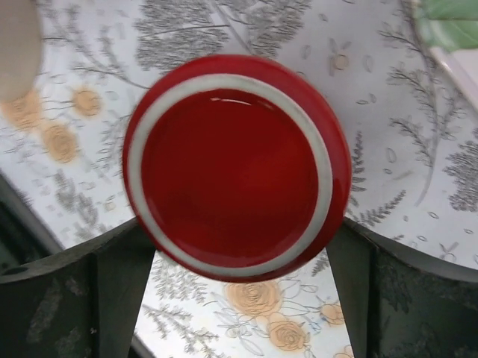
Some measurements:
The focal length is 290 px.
If the robot picked up the leaf-print tray at column 445, row 22, it would carry it to the glossy red mug by moving it to the left in the frame.
The glossy red mug is the target; the vertical direction the leaf-print tray at column 445, row 22 needs to travel in the image is down.
